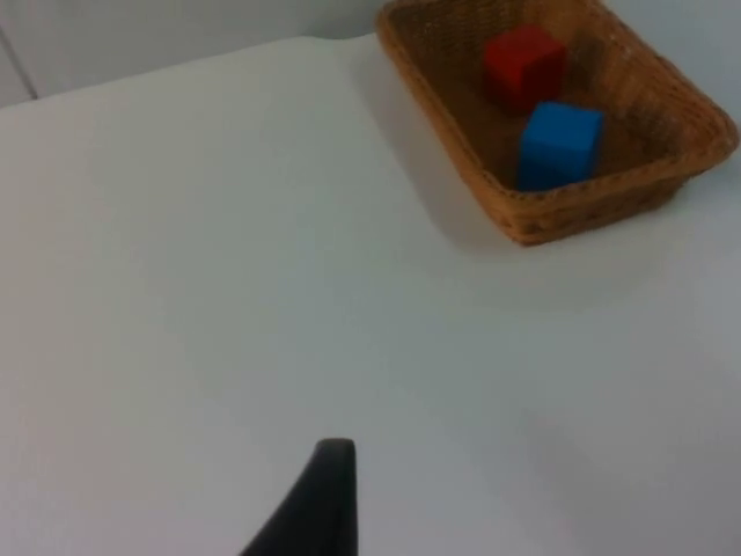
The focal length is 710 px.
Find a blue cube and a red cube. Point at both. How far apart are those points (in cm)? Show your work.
Blue cube: pixel (559, 144), depth ~ 51.3 cm
Red cube: pixel (523, 58), depth ~ 58.9 cm
Offset in the image plane ~ 8.7 cm
Depth offset = 58.9 - 51.3 = 7.6 cm
Distance = sqrt(offset in the image plane**2 + depth offset**2) = sqrt(8.7**2 + 7.6**2) = 11.6 cm
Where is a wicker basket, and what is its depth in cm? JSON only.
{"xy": [667, 132], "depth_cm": 56.2}
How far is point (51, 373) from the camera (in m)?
0.485
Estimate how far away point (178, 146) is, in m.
0.639
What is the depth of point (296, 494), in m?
0.095
